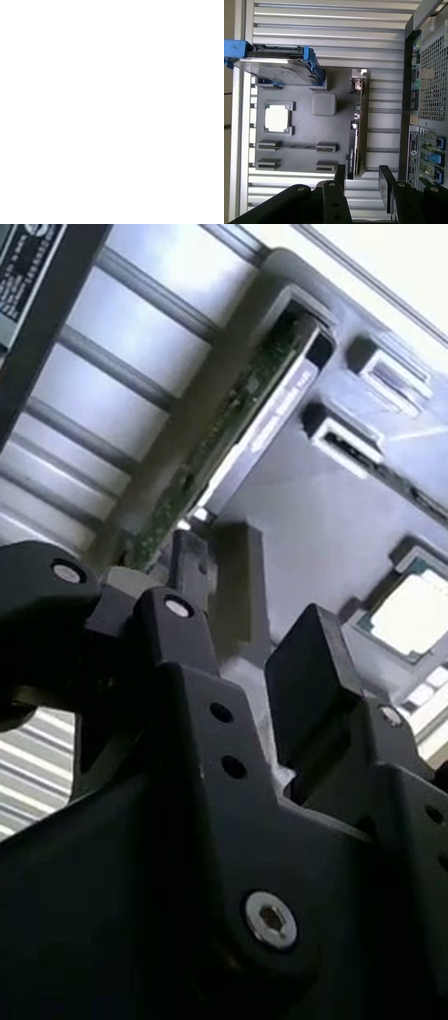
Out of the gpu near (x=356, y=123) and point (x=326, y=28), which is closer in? The closer one is the gpu near (x=356, y=123).
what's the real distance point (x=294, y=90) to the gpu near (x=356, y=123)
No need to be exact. They're about 15 cm apart.
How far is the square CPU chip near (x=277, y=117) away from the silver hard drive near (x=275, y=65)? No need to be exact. That's roughly 14 cm.
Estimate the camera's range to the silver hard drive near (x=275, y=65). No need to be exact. The depth is 23 cm.
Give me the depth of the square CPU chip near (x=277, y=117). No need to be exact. The camera is 35 cm from the square CPU chip near (x=277, y=117).
